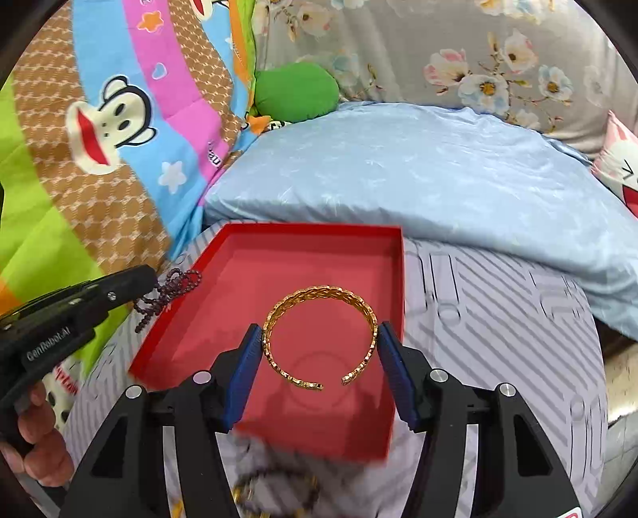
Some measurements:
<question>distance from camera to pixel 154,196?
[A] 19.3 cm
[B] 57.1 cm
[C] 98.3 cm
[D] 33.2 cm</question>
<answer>[D] 33.2 cm</answer>
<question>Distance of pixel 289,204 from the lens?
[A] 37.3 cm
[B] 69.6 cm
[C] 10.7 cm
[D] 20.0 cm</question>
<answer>[A] 37.3 cm</answer>
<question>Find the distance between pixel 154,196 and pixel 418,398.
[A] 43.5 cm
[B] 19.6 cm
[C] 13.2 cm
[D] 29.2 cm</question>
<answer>[A] 43.5 cm</answer>
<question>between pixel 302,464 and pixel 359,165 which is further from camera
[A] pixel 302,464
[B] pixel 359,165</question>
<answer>[B] pixel 359,165</answer>
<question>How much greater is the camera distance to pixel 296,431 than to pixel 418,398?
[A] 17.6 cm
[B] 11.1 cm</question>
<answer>[B] 11.1 cm</answer>
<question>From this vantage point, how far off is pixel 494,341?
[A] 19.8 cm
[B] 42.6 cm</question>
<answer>[A] 19.8 cm</answer>
